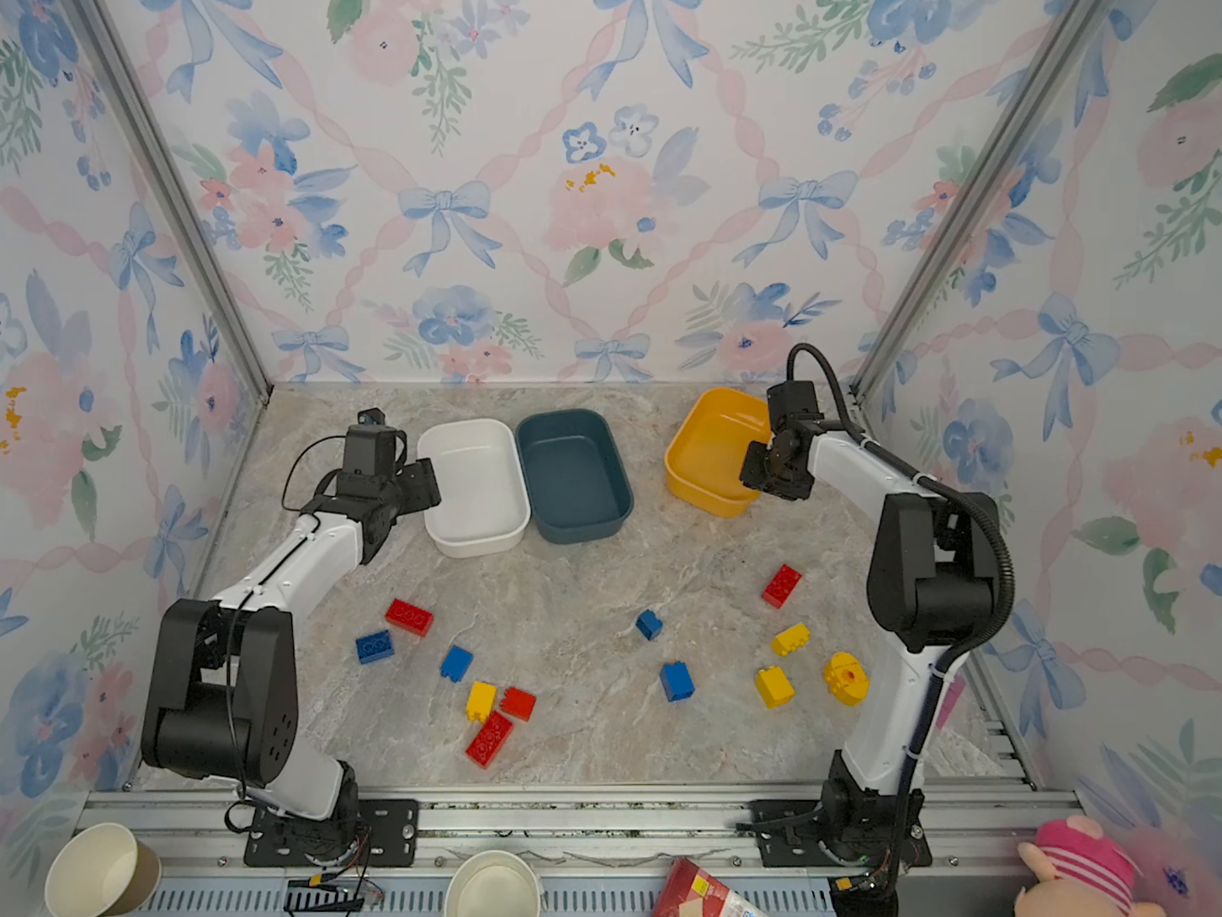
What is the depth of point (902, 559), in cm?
55.5
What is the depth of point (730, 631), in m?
0.922
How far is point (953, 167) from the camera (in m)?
0.930
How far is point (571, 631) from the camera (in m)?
0.920
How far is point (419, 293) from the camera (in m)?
1.104
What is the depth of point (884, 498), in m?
0.580
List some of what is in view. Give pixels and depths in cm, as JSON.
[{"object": "small blue lego brick", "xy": [650, 626], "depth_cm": 89.6}, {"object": "red lego brick", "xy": [780, 589], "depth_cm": 94.3}, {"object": "red lego brick", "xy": [408, 615], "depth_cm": 91.1}]
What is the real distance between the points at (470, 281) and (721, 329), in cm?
47.3
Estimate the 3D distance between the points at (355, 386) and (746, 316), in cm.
75.7
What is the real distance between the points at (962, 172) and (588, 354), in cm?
64.1
